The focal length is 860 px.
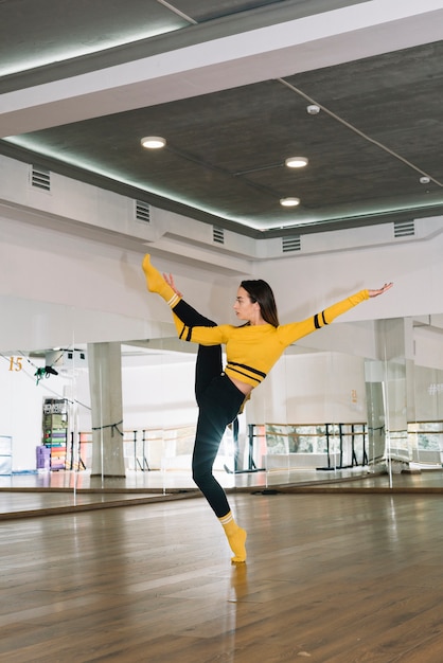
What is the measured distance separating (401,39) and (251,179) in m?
4.02

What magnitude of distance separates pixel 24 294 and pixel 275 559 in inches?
173

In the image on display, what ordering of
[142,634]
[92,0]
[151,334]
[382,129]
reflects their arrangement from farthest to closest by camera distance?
[151,334] → [382,129] → [92,0] → [142,634]

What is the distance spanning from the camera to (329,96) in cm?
646

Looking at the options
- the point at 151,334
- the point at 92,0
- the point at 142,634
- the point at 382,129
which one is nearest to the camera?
the point at 142,634

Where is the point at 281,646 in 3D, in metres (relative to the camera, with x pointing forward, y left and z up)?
(2.54, -0.18, -0.94)

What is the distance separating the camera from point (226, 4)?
16.4 ft

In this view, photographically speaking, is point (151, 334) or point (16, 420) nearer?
point (16, 420)

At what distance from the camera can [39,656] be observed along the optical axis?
249cm

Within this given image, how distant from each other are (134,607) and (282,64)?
321 centimetres

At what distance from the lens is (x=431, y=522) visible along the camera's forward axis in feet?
20.6

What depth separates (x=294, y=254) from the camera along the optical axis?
10.7 meters

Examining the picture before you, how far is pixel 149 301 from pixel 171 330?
1.67 feet

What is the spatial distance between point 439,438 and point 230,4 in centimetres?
630

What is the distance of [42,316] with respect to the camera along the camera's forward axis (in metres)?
8.05

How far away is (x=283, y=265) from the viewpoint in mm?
10836

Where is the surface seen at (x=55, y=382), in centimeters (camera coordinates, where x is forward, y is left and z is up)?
(805, 156, -48)

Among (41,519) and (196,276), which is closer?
(41,519)

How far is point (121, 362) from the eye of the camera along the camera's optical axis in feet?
30.5

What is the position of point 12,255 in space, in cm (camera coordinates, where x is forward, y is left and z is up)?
(786, 192, 70)

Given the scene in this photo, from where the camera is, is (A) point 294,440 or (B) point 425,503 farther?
(A) point 294,440

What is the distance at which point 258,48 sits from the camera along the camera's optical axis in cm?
484

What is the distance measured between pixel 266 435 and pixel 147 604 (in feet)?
25.5
